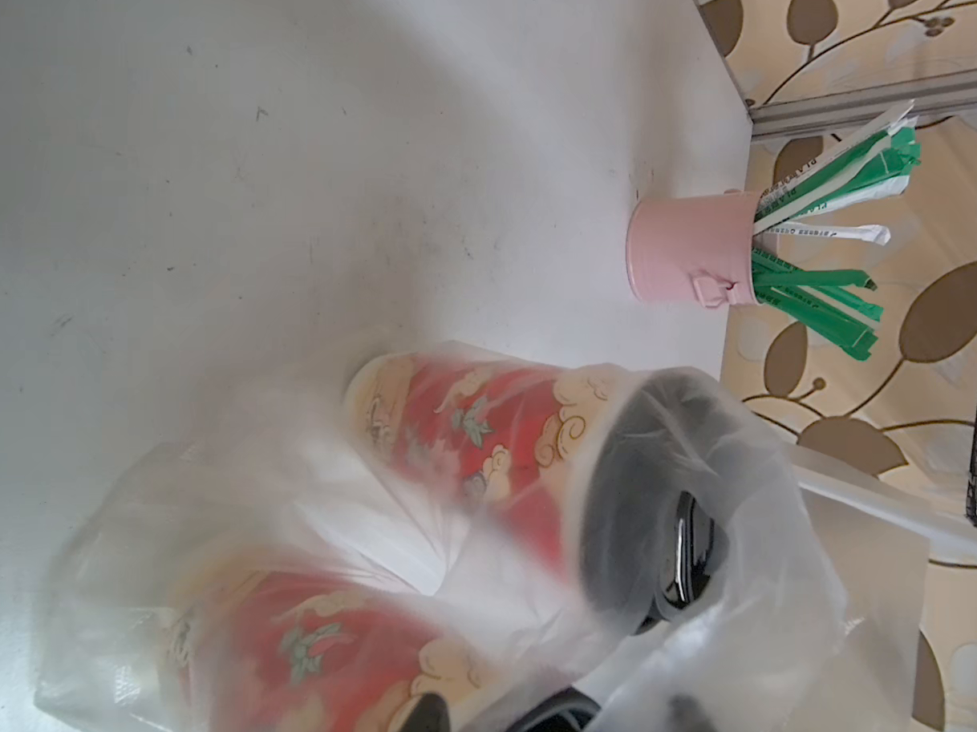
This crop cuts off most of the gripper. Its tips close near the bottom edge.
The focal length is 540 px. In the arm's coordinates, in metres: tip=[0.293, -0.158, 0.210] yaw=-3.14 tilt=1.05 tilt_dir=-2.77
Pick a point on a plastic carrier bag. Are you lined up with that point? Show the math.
Plastic carrier bag: pixel (272, 589)
Where the gripper would land, going straight down: (113, 525)
Gap right in the image ≈ 0.020 m
Gap up in the image ≈ -0.015 m
Image right, in the arm's axes = (cos(yaw), sin(yaw)) = (cos(-3.14), sin(-3.14)) = (-1.000, -0.002)
Image up, in the arm's axes = (-sin(yaw), cos(yaw)) = (0.002, -1.000)
Move = gap right * image right + gap up * image up = 0.020 * (-1.000, -0.002) + (-0.015) * (0.002, -1.000) = (-0.020, 0.015) m
Target = tip + move = (0.293, -0.158) + (-0.020, 0.015) = (0.273, -0.143) m
Length of the move = sqrt((-0.020)^2 + 0.015^2) = 0.025 m
Lined up (within 0.02 m)? 0.025 >= 0.02, so no
